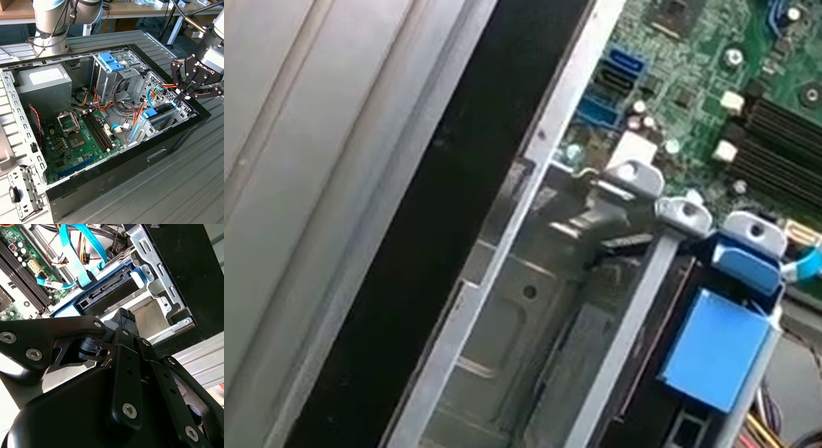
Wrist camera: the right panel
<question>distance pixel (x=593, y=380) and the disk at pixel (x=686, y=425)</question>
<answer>27 millimetres</answer>
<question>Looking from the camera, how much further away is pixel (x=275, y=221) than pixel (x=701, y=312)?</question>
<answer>152 millimetres</answer>
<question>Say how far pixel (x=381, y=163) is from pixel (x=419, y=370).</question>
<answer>188 millimetres</answer>
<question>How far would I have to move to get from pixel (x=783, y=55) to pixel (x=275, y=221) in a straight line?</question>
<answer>236 millimetres</answer>
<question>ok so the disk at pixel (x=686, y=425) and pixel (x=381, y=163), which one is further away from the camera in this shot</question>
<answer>Pixel (x=381, y=163)</answer>
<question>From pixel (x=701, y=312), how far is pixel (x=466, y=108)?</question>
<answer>77 millimetres</answer>
